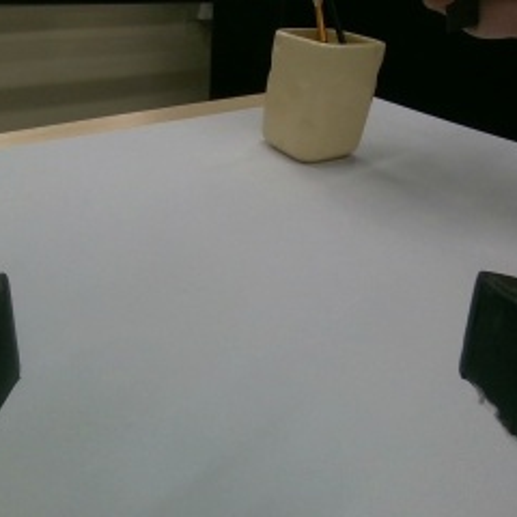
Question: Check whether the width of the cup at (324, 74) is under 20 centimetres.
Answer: Yes

